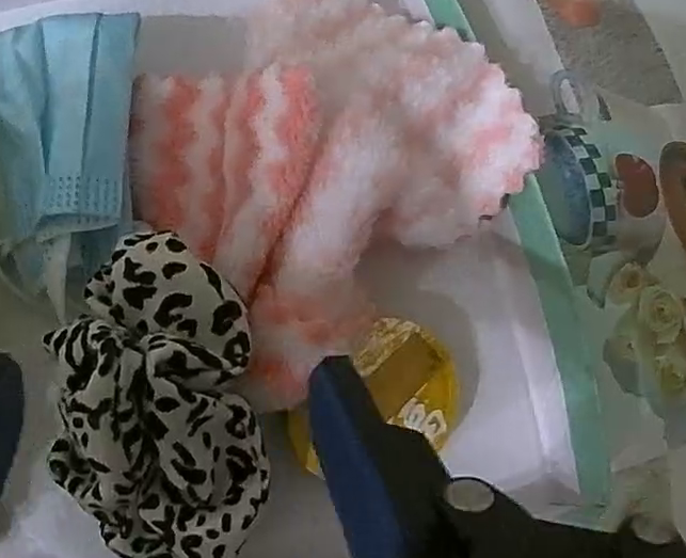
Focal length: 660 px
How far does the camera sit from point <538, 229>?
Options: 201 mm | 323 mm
201 mm
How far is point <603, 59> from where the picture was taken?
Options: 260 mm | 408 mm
260 mm
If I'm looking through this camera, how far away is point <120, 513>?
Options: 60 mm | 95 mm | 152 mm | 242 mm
152 mm
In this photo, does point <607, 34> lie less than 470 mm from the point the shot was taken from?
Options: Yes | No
Yes
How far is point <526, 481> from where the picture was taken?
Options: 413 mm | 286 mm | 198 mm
198 mm
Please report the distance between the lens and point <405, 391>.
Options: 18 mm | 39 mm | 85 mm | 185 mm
185 mm
